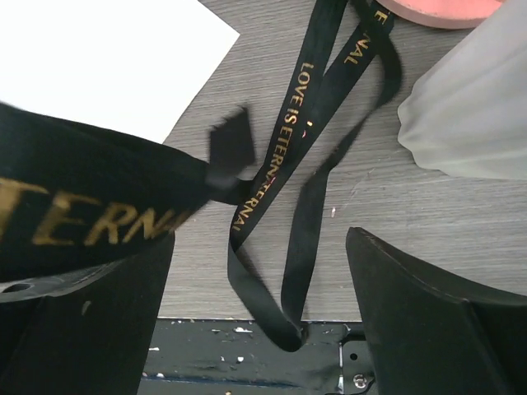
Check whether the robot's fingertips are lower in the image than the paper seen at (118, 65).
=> yes
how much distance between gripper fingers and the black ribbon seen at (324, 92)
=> 159 mm
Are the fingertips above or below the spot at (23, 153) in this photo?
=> below
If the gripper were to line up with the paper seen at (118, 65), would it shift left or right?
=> left
